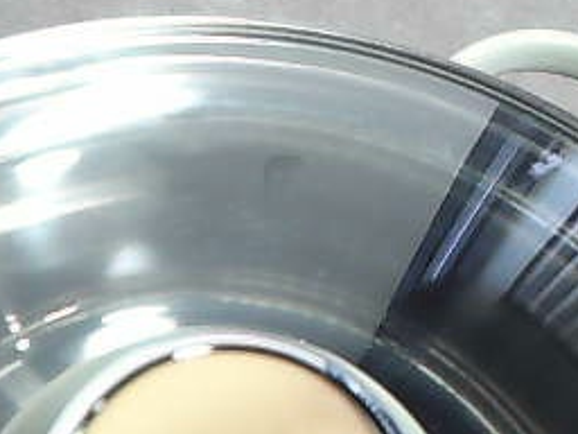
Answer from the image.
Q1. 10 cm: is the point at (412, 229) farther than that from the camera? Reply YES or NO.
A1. YES

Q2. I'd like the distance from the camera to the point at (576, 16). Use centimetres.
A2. 41.1 cm

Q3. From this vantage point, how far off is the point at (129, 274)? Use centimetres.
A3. 22.3 cm

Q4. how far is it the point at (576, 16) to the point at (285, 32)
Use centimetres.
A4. 23.0 cm

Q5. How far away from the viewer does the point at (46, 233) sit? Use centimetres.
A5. 21.5 cm

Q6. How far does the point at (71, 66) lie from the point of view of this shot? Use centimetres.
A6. 20.8 cm

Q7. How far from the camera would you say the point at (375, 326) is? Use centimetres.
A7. 23.0 cm

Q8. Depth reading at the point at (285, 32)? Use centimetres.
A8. 21.3 cm

